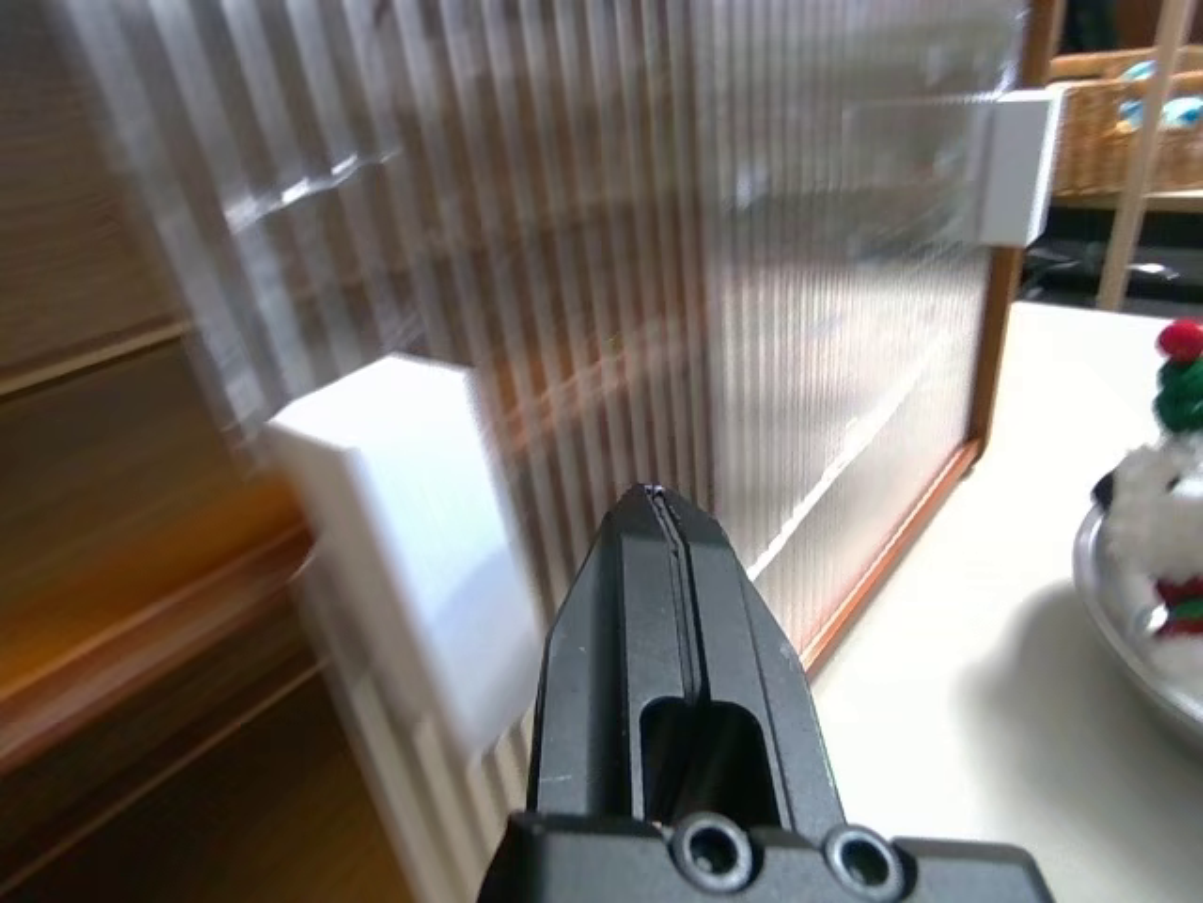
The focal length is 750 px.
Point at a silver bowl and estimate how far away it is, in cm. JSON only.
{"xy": [1121, 602], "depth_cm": 24.6}
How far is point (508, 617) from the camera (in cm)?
9.3
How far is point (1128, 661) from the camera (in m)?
0.227
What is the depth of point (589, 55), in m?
0.115
